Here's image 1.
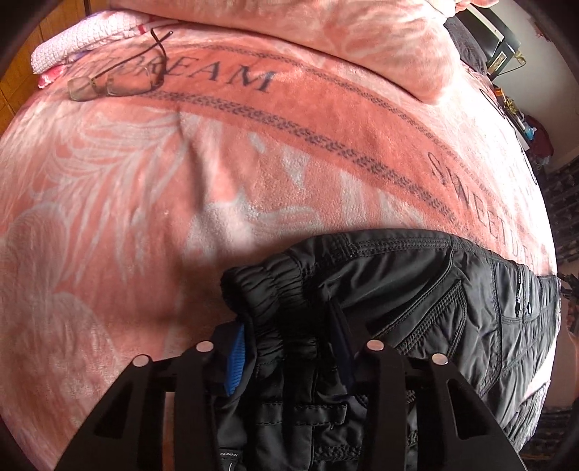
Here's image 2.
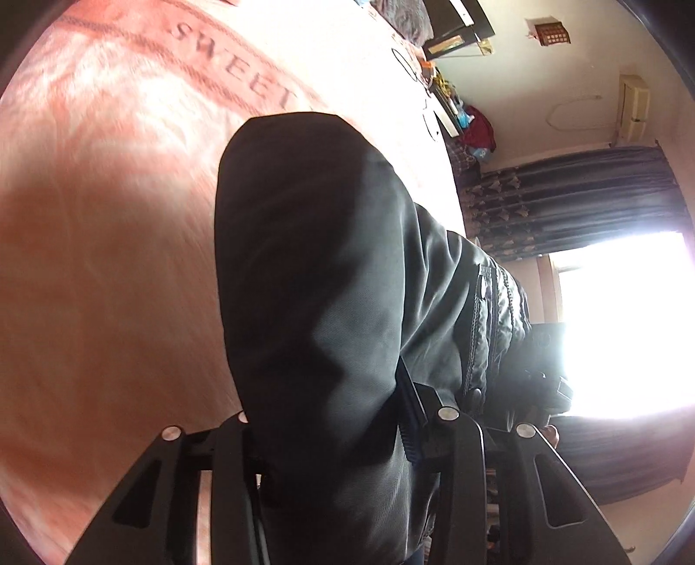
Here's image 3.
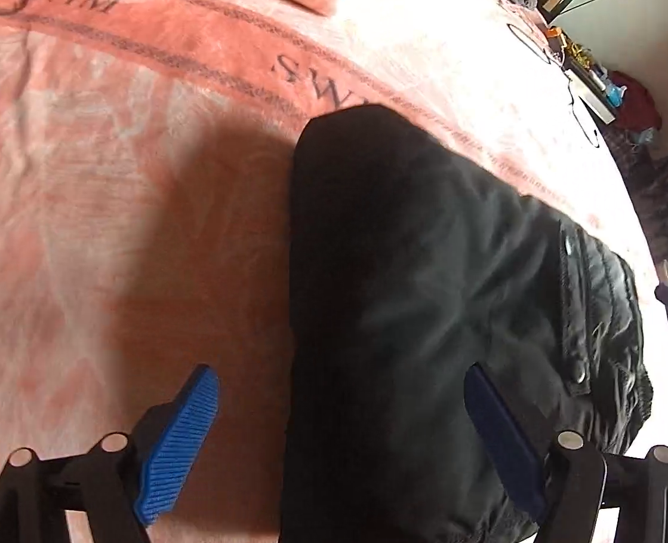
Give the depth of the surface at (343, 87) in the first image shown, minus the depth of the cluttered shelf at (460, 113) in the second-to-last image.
-1.236 m
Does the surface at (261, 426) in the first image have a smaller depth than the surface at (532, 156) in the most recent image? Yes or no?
Yes
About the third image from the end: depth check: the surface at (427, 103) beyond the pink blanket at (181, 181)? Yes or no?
Yes
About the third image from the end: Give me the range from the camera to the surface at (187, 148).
About 0.135 m
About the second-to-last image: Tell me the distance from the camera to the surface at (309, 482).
About 0.070 m
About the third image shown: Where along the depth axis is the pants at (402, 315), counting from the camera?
About 0.170 m
